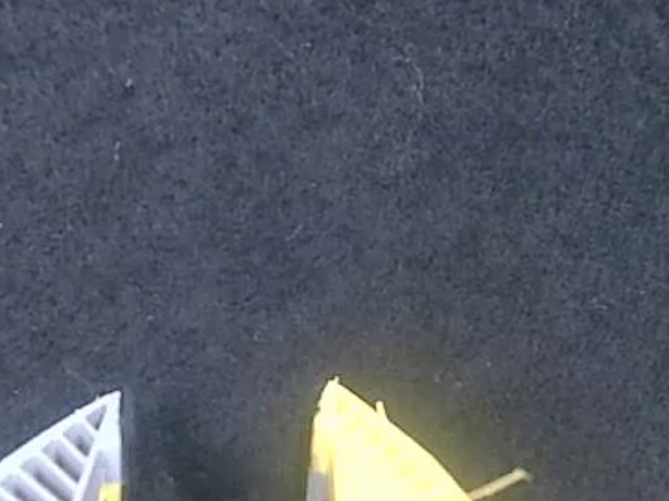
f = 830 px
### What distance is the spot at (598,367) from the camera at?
180 millimetres

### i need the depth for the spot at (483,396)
170 millimetres

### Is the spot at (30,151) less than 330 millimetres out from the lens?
Yes

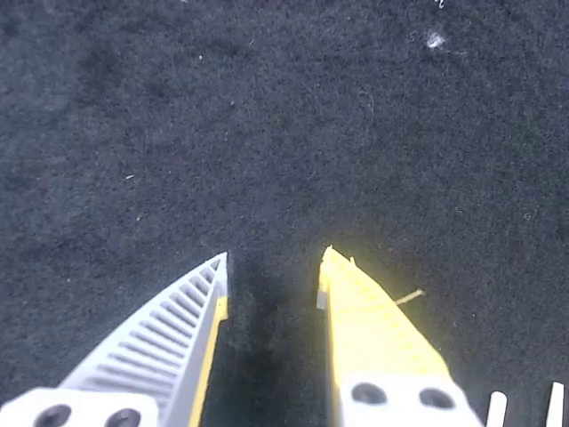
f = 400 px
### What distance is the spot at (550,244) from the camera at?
185 millimetres

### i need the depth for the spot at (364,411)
72 millimetres

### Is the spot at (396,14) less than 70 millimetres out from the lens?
No

